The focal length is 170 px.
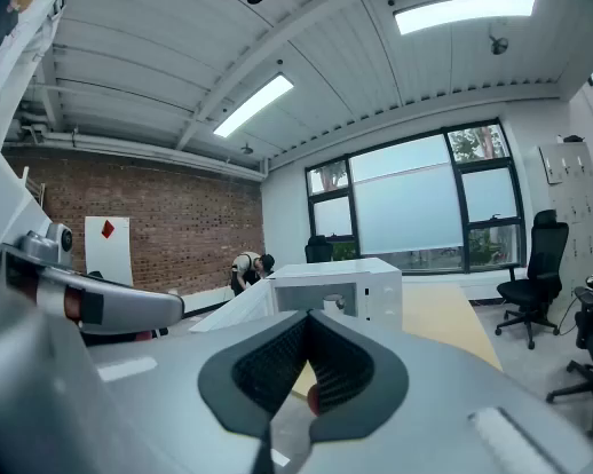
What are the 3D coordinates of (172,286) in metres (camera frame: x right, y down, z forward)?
(-1.981, 0.796, 2.420)

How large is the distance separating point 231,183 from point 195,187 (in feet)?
2.507

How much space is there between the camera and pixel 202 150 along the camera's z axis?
9.191 feet

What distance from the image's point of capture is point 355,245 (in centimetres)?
283.0

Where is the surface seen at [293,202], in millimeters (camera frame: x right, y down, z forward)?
(-63, -713, 3481)

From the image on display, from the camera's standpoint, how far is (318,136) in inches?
108.63

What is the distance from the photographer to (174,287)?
2.444 m

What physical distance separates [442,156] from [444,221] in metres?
0.976

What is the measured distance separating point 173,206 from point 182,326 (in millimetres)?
1840

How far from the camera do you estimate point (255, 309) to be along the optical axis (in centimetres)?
44.7

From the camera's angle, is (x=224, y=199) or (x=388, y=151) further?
(x=224, y=199)

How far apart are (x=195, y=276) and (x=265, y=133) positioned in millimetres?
2655

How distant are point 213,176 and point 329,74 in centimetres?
260.9

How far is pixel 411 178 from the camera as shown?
2.207 meters

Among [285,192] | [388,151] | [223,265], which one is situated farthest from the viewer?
[285,192]

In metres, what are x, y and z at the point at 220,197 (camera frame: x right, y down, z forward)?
(-1.475, -0.751, 3.173)

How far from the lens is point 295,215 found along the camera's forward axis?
346.7 centimetres

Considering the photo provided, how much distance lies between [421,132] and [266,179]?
10.656ft

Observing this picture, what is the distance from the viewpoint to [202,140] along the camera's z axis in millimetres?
2491

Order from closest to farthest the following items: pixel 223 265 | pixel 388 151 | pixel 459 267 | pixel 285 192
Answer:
pixel 459 267, pixel 388 151, pixel 223 265, pixel 285 192

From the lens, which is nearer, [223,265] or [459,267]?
[459,267]

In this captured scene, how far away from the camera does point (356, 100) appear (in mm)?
1829

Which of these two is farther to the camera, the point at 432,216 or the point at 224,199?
the point at 224,199
